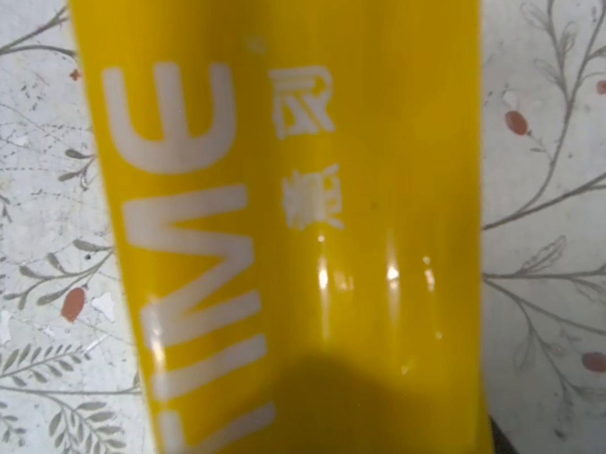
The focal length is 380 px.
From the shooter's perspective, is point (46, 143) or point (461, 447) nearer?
point (461, 447)

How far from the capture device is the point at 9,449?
0.15 m

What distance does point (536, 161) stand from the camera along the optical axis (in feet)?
0.35

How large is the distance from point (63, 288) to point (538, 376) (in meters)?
0.16

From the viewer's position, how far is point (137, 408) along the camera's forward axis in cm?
13.6

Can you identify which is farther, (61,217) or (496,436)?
(61,217)

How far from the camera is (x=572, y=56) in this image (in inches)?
4.10

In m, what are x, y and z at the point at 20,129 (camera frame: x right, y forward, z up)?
(-0.098, 0.148, 0.033)

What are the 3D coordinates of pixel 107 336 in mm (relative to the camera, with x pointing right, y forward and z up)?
(-63, 139, -33)

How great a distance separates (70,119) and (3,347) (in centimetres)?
7.6

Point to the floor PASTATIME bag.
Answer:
(306, 163)

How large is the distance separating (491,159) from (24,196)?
0.16m

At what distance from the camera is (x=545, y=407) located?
106 mm

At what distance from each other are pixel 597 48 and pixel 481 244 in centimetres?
6.9

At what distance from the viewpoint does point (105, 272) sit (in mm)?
139

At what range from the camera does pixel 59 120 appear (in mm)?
144

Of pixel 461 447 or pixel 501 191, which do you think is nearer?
pixel 461 447

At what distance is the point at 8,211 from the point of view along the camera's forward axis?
0.486 ft
